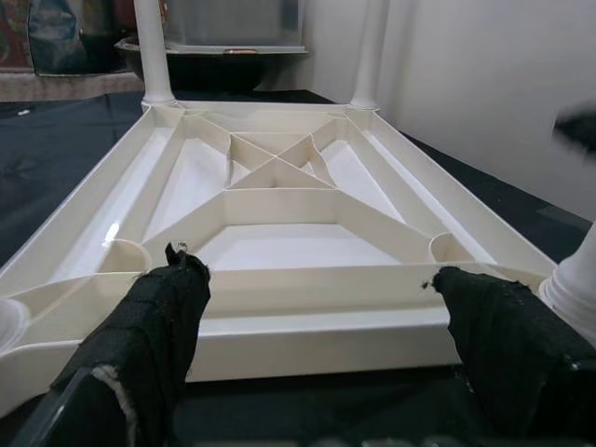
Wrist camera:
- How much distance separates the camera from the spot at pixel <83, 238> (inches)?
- Around 10.0 inches.
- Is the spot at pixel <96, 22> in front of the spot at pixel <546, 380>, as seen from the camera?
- No.
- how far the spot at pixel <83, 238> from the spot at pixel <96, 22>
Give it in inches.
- Around 34.6 inches.
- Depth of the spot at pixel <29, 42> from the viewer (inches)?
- Around 33.9 inches.
